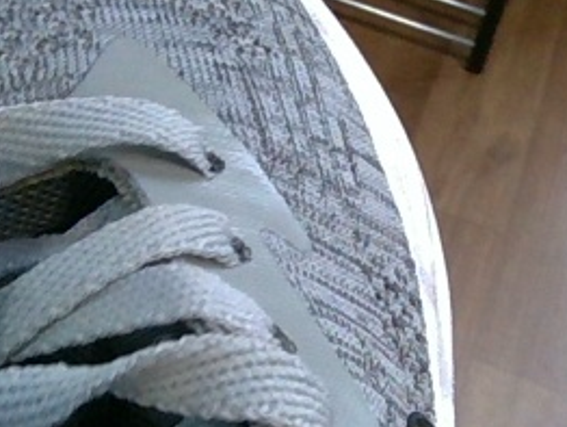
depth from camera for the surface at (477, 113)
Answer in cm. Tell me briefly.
Looks like 86.9 centimeters.
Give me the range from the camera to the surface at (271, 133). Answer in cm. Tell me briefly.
The depth is 12.7 centimeters.
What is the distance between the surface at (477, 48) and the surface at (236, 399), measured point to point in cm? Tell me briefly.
89.9 centimeters or so.
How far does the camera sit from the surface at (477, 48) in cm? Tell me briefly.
Around 92.7 centimeters.
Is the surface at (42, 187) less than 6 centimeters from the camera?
No.
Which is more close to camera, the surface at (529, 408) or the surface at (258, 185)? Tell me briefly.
The nearer one is the surface at (258, 185).
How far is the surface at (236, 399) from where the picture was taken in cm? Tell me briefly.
The surface at (236, 399) sits about 7.6 centimeters away.
